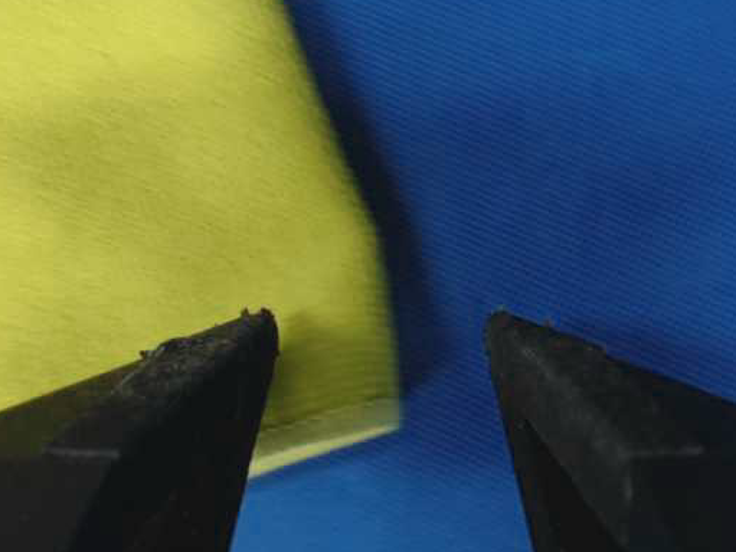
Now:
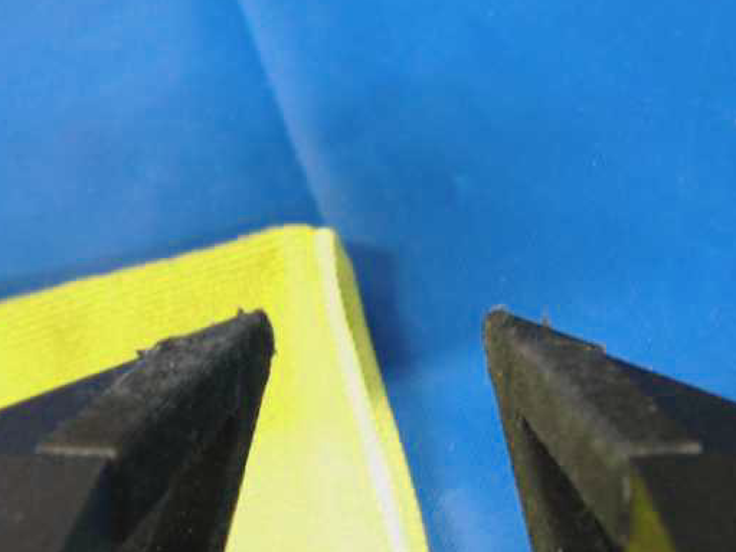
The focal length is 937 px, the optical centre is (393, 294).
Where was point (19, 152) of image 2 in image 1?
out of view
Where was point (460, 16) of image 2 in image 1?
out of view
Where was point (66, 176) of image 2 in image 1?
out of view
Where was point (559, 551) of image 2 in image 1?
on the gripper
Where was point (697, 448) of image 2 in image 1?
on the gripper
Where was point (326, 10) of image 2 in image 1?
out of view
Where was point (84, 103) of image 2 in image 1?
out of view
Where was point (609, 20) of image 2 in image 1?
out of view
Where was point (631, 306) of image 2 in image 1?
out of view
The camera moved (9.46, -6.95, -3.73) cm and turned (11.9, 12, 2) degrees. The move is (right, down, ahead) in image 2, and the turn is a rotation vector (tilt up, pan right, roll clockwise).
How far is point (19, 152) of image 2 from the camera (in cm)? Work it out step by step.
In image 1: out of view, so can't triangulate
Estimated depth ≈ 25.9 cm
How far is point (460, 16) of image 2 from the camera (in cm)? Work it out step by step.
In image 1: out of view, so can't triangulate
Estimated depth ≈ 28.1 cm
